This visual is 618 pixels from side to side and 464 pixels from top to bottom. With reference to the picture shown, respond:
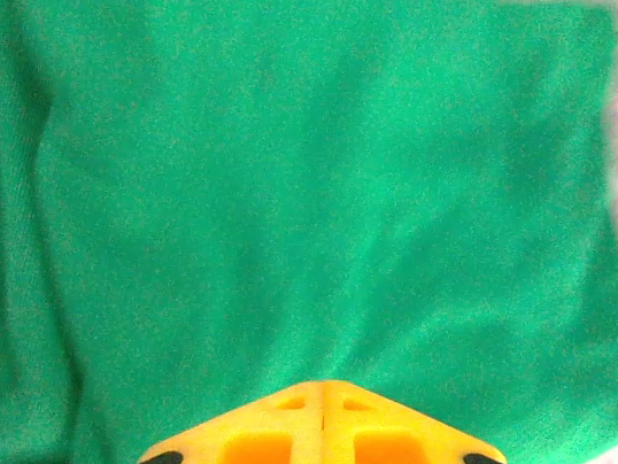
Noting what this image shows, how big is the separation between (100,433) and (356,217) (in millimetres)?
104

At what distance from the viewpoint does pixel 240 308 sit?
14.2 cm

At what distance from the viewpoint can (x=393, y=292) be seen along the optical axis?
0.547 feet

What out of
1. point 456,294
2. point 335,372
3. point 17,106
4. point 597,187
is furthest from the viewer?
point 597,187

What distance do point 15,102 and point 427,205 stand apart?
0.462 feet

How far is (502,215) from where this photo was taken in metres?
0.196

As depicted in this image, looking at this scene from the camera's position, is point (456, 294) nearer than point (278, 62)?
No

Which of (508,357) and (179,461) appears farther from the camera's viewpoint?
(508,357)

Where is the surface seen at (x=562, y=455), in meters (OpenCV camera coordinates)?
(0.108, 0.095, 0.187)

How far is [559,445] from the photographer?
0.608ft

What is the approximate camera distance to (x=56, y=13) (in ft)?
0.424

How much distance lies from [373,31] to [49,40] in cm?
11.3

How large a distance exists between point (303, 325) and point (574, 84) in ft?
0.638

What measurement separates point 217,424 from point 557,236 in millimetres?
193

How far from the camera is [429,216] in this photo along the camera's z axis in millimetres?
178

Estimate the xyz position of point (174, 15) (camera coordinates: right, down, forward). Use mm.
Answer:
(-43, -69, 144)

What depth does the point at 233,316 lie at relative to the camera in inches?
5.52

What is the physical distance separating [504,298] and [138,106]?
0.159 metres

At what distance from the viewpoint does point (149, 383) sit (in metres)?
0.127

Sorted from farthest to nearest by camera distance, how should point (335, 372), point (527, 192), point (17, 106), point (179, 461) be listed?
point (527, 192)
point (335, 372)
point (17, 106)
point (179, 461)

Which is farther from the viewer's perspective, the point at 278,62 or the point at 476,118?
the point at 476,118

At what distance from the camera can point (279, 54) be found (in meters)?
0.158

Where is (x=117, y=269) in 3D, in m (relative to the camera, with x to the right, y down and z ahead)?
(-0.054, 0.011, 0.128)
